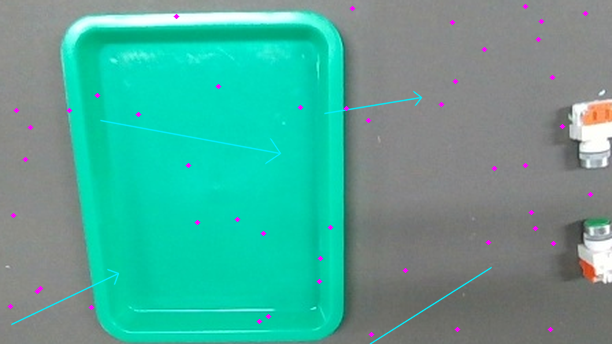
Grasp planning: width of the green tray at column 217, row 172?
approx. 26.5 centimetres
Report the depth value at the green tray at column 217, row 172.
approx. 54.9 centimetres
